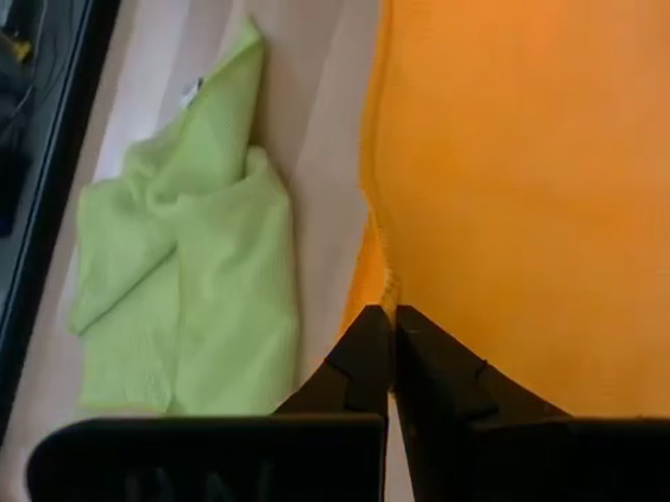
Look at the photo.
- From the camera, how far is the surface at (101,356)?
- Approx. 32.4 cm
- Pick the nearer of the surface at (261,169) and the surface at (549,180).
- The surface at (549,180)
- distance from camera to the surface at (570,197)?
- Approx. 16.2 cm
